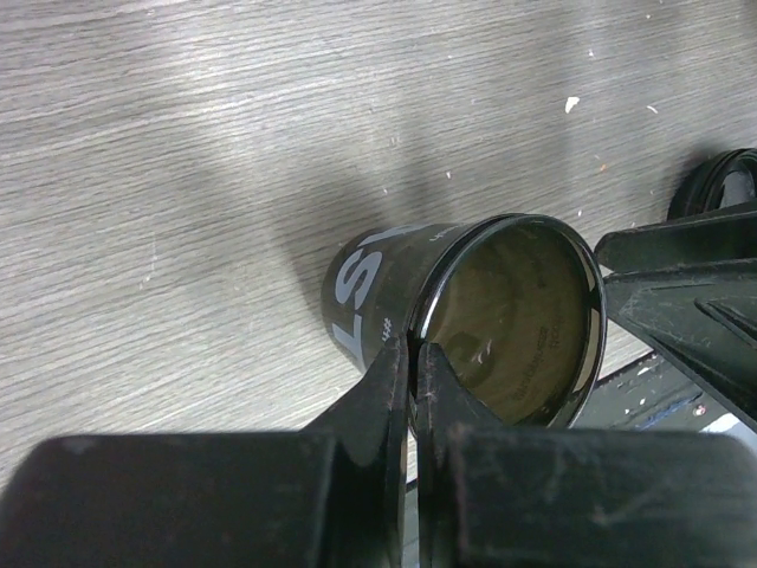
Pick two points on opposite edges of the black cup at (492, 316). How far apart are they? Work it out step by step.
Real size ≈ 11.8 cm
Edge pixels: (322, 306), (605, 324)
Size in the image = √((605 − 322)² + (324 − 306)²) = 284 px
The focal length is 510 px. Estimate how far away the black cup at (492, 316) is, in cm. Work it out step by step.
Distance = focal length × real size ÷ size in the image = 510 × 11.8 ÷ 284 = 21.2 cm
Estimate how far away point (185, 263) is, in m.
0.208
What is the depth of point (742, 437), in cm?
49.7
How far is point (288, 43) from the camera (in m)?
0.200
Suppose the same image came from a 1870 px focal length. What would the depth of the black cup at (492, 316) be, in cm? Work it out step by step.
Distance = focal length × real size ÷ size in the image = 1870 × 11.8 ÷ 284 = 77.7 cm
